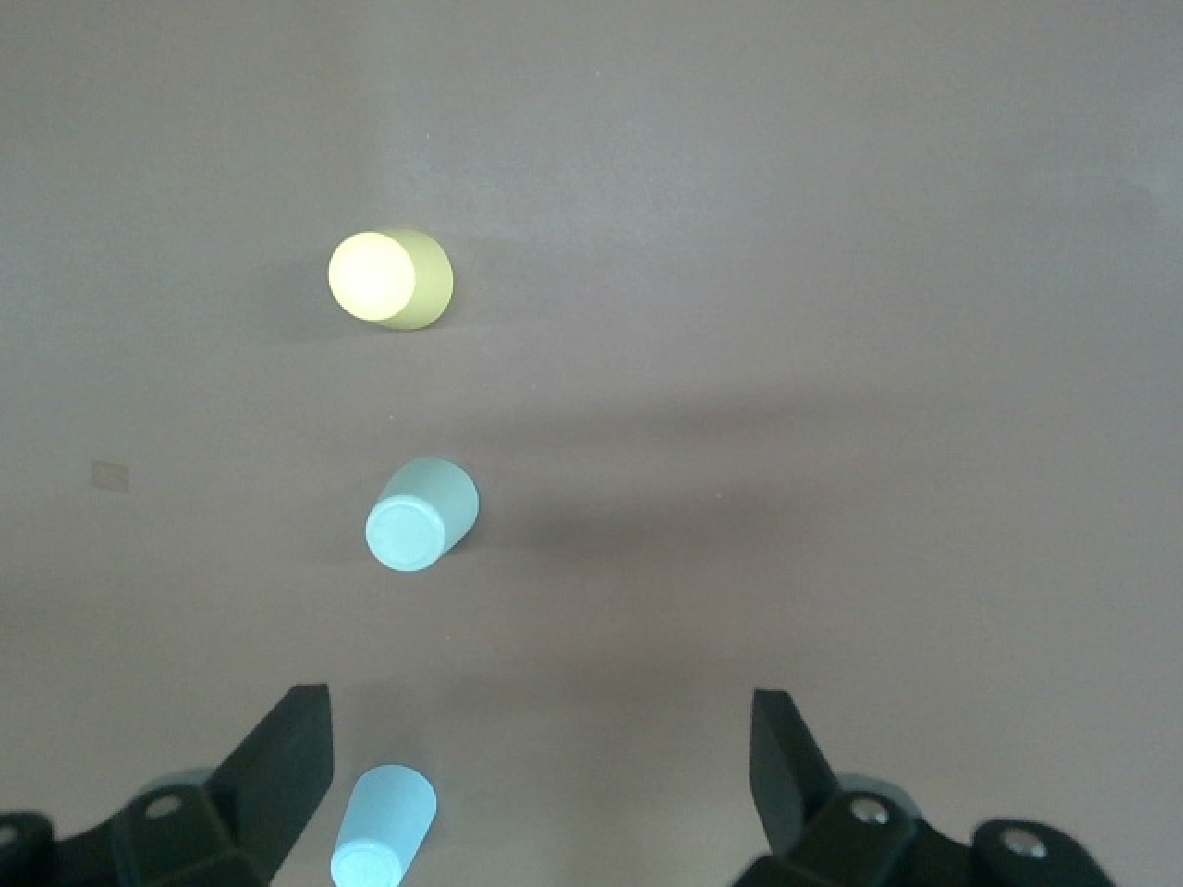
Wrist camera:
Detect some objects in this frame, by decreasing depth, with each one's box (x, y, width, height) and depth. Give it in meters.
1. light blue cylinder: [331, 765, 107, 122]; 0.568 m
2. light blue cylinder: [366, 458, 113, 113]; 0.497 m
3. yellow cylinder: [327, 229, 126, 102]; 0.466 m

